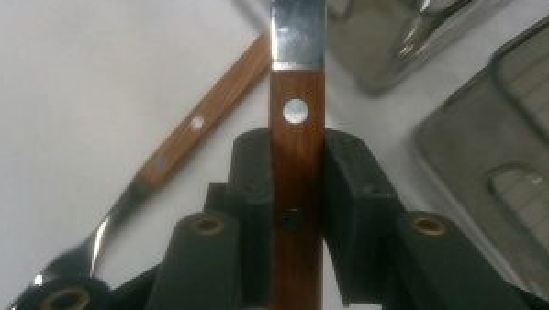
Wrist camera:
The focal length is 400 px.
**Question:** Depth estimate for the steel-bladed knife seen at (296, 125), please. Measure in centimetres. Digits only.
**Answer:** 8.6

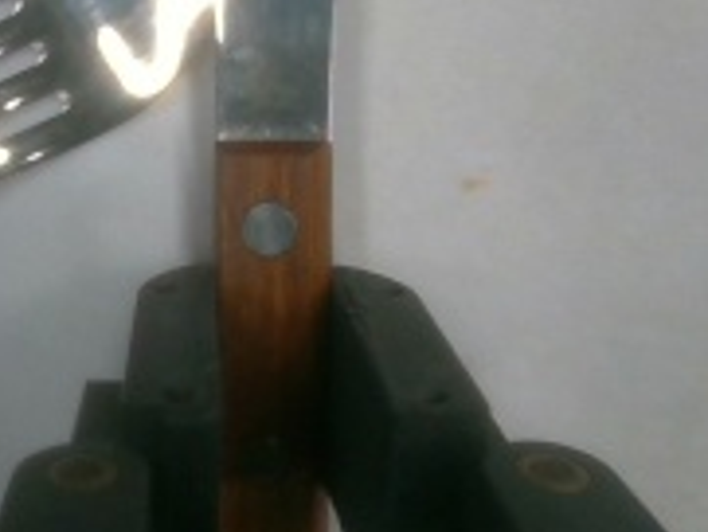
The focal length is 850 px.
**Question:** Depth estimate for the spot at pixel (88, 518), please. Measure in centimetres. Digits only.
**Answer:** 5.8

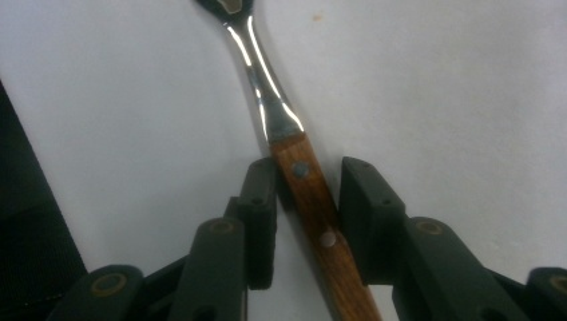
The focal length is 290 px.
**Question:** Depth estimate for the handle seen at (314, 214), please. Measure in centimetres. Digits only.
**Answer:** 9.0

